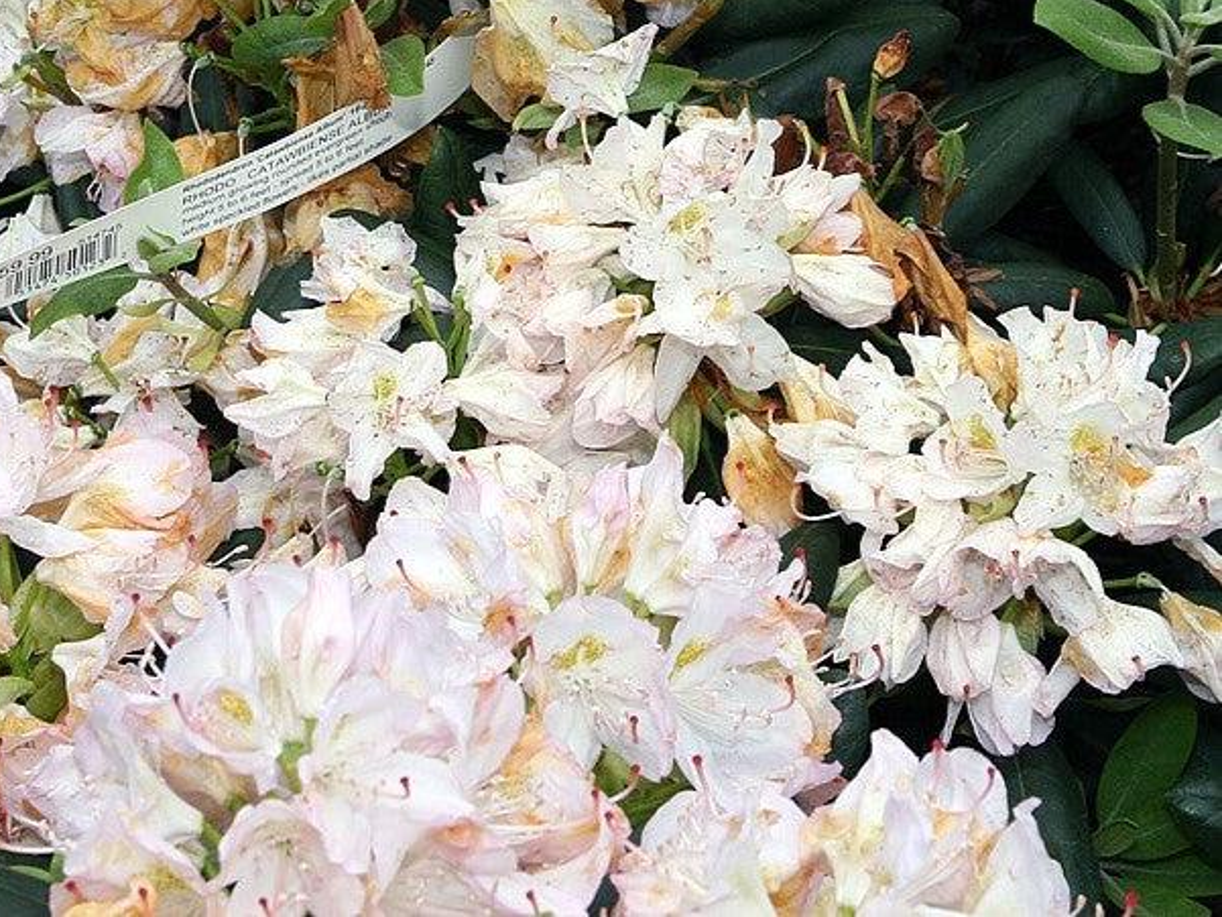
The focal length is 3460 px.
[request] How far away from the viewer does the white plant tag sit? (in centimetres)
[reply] Approximately 116.7 cm.
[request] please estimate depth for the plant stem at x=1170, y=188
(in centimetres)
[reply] Approximately 115.3 cm.
